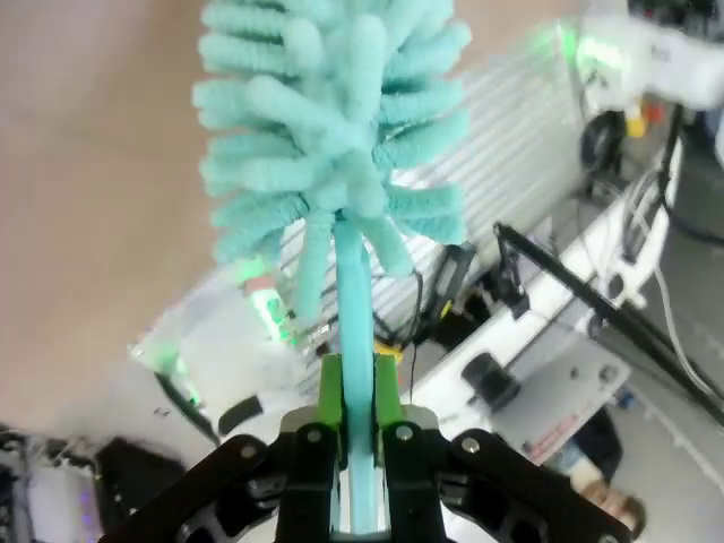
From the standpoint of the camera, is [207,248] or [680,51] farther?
[680,51]

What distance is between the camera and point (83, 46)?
0.187 metres

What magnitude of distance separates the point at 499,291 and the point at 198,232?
63.2 centimetres

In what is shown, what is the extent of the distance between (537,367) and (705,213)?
257.6cm

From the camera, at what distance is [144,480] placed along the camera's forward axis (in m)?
1.439

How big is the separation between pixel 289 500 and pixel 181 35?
272 mm

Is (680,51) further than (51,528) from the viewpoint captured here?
No

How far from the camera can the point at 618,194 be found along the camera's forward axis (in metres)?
0.794

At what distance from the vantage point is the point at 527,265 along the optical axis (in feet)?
2.513

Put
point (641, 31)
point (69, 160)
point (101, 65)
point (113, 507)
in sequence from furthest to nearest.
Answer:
point (113, 507)
point (641, 31)
point (69, 160)
point (101, 65)

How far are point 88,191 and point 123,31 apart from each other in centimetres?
11.7

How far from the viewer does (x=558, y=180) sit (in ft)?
2.538

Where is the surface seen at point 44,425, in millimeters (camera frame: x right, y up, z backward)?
(-351, -163, -330)

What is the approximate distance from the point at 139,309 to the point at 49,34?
0.240 metres

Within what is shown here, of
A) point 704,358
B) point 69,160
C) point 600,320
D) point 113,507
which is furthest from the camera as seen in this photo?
point 704,358

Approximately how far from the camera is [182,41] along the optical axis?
0.731ft

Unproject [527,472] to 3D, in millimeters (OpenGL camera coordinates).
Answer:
(40, -48, -88)

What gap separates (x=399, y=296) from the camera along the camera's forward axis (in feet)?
2.391

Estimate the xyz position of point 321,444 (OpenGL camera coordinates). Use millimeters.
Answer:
(-11, -44, -101)

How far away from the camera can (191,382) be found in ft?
1.568

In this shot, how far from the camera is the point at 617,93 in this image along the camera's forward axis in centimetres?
59.5

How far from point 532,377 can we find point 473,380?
1.034 feet
